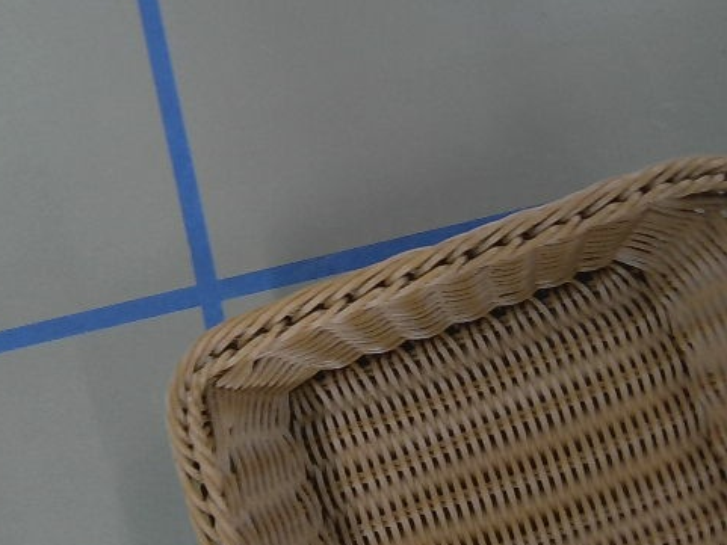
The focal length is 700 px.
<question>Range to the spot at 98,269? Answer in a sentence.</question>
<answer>The camera sees the spot at 98,269 at a depth of 33.3 cm.</answer>
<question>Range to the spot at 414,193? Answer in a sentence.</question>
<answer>The camera sees the spot at 414,193 at a depth of 33.3 cm.</answer>
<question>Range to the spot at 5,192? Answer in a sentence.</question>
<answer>The camera sees the spot at 5,192 at a depth of 33.6 cm.</answer>
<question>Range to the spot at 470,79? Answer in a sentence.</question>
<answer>The camera sees the spot at 470,79 at a depth of 33.5 cm.</answer>
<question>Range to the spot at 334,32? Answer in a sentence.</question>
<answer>The camera sees the spot at 334,32 at a depth of 33.7 cm.</answer>
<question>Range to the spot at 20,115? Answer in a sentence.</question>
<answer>The camera sees the spot at 20,115 at a depth of 33.8 cm.</answer>
